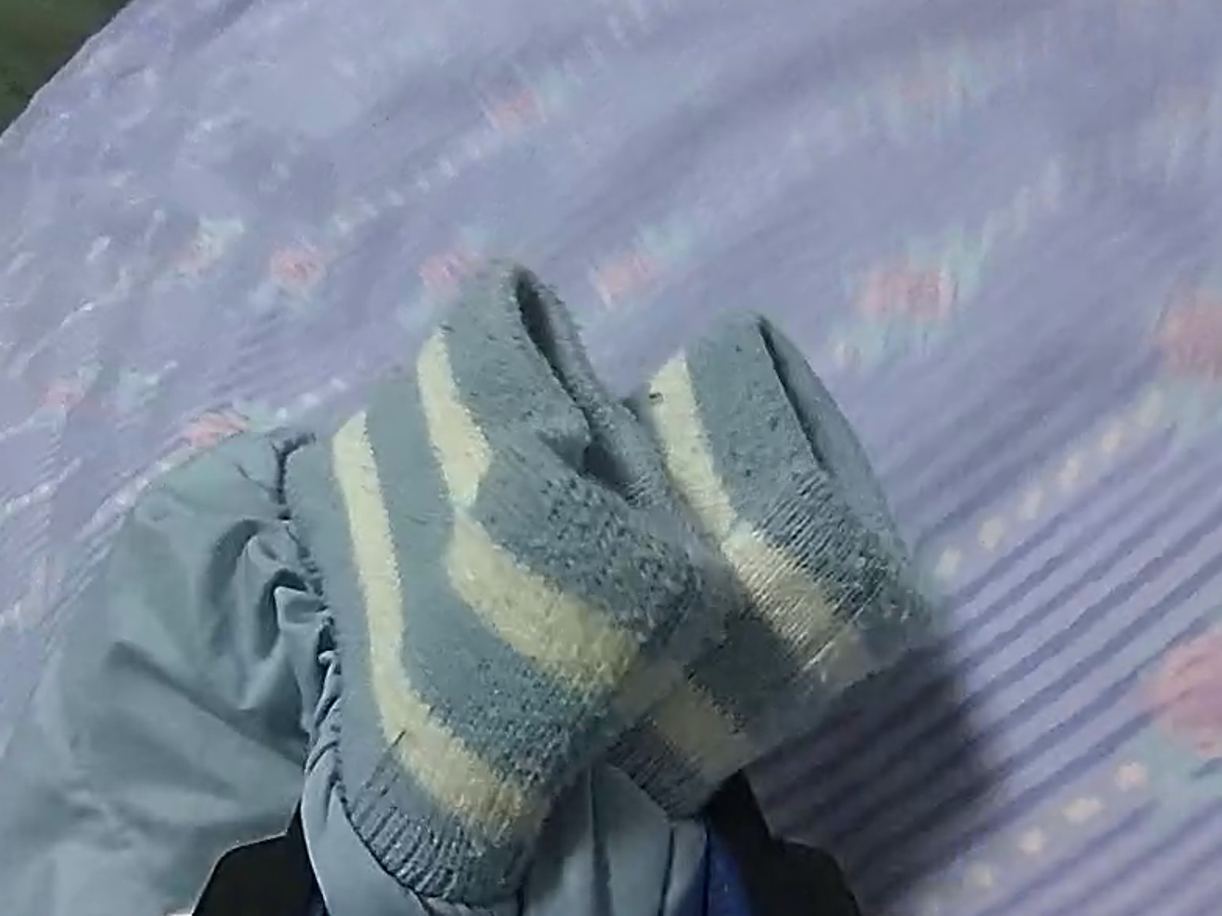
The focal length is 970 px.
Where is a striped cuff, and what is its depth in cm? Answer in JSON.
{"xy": [517, 578], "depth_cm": 8.0}
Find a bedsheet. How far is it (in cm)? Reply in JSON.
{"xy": [1219, 134], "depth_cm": 14.5}
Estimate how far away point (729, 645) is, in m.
0.089
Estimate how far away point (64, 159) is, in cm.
56.1
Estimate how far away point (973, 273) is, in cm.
16.3
